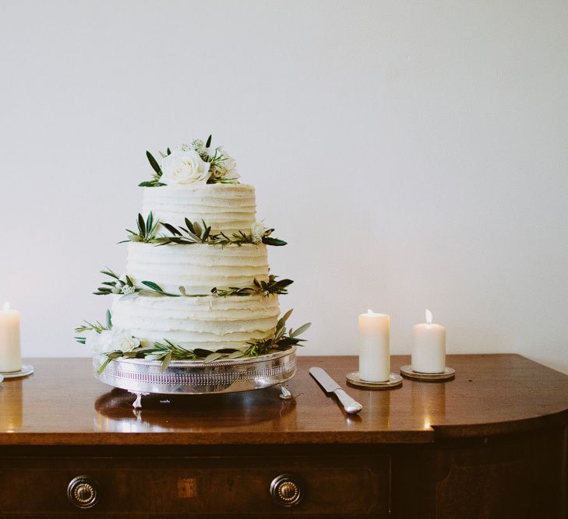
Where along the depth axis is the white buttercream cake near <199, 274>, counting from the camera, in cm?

Estimated at 160.7 cm.

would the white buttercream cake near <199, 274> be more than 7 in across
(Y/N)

Y

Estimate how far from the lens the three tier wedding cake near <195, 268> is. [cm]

I'd estimate 160.6 cm.

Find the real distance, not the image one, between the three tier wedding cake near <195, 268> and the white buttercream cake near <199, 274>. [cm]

My estimate is 1.3 cm.

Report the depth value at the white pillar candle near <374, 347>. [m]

The camera is 1.788 m from the white pillar candle near <374, 347>.

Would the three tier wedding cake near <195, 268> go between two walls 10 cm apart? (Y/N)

N

